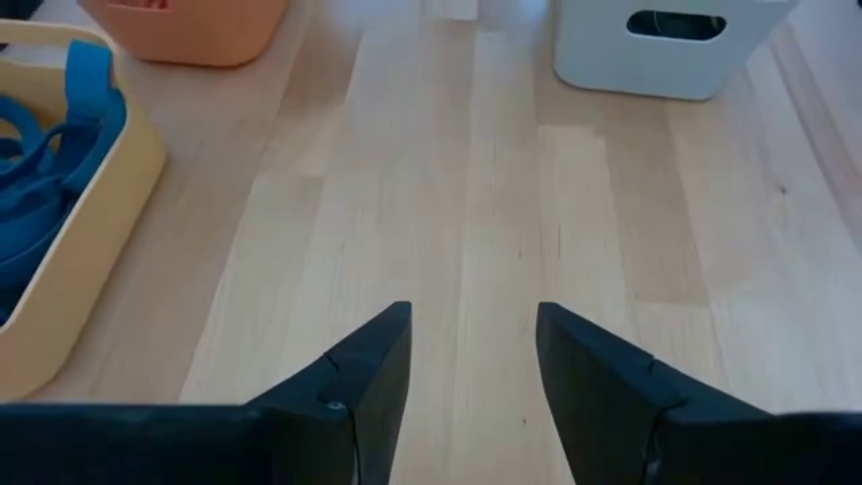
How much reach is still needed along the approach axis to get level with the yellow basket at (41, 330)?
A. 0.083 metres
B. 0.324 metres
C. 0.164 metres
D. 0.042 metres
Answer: A.
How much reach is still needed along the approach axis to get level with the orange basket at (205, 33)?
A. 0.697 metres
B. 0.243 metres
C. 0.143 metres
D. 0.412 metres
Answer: B.
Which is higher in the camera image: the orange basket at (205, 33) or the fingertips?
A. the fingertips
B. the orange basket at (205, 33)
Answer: B.
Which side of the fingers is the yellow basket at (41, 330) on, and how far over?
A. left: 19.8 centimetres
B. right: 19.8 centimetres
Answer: A.
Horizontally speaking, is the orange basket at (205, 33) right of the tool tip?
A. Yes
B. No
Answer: B.
